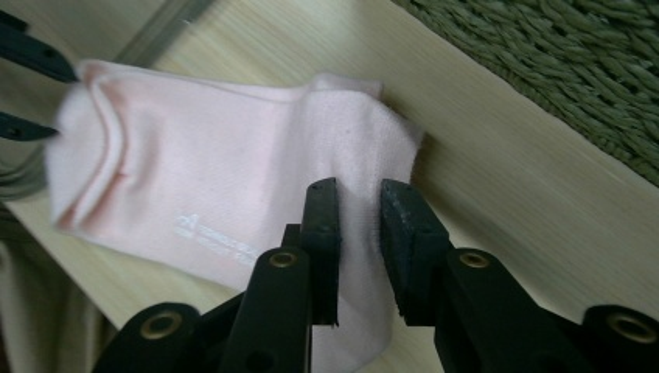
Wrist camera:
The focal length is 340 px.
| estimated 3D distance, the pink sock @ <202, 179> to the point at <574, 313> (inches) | 6 |
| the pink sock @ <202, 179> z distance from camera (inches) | 5 |
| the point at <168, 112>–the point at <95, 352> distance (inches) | 6 |
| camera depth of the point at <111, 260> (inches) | 6 |
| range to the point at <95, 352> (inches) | 7 |
